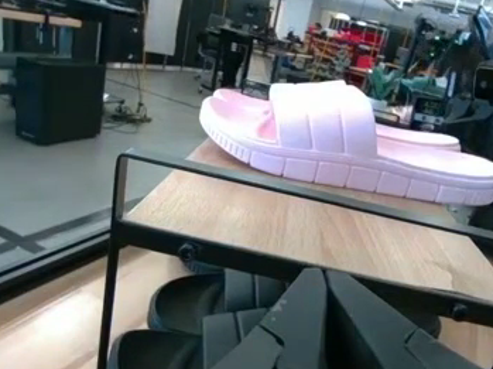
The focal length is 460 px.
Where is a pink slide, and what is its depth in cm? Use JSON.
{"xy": [310, 143], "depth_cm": 32.7}
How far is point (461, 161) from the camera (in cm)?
38.7
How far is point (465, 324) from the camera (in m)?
0.49
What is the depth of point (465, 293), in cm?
21.8
